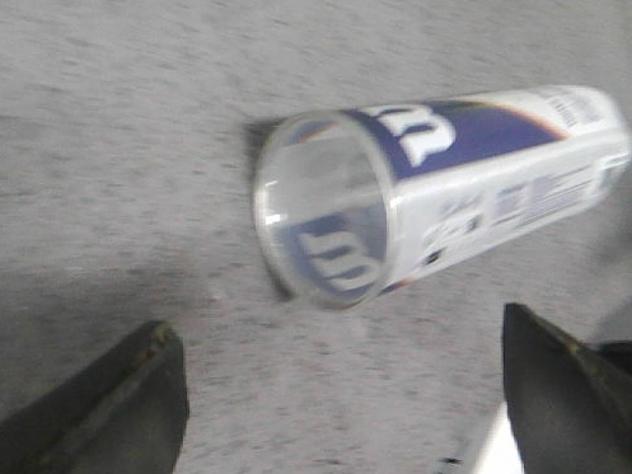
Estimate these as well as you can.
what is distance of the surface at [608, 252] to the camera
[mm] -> ~435 mm
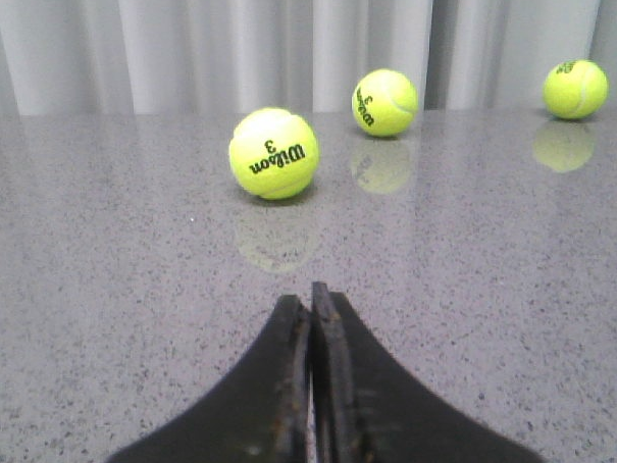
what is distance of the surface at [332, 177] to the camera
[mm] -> ~427 mm
